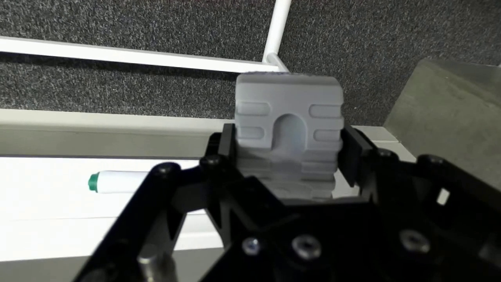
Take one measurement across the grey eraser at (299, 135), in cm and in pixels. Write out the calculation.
Actual span ≈ 6.0 cm
Opposite edges: (236, 134), (340, 137)
Span in the image = √((340 − 236)² + (137 − 134)²) = 104 px
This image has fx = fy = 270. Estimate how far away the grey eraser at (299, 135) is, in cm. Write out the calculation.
Depth = focal length × actual span ÷ span in the image = 270 × 6.0 ÷ 104 = 15.6 cm
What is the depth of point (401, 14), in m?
0.875
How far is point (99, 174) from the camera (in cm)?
20.9
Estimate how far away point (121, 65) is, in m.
0.814
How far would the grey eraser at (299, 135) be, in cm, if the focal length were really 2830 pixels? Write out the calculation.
Depth = focal length × actual span ÷ span in the image = 2830 × 6.0 ÷ 104 = 163.3 cm
